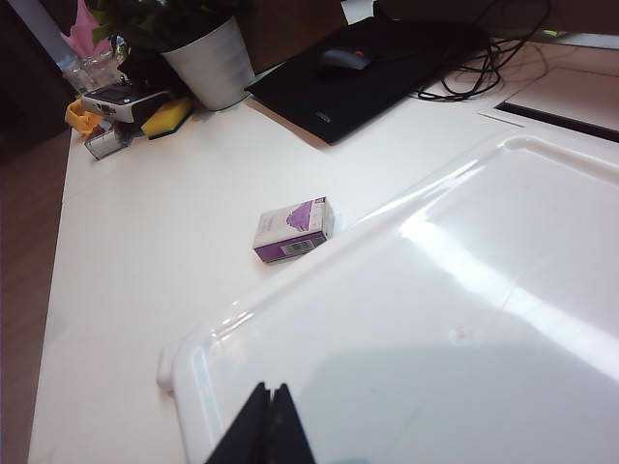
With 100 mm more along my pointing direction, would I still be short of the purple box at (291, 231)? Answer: yes
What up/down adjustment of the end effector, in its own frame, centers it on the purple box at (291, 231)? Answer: down: 139 mm
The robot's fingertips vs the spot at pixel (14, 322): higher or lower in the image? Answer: lower
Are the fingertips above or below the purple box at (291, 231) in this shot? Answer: below
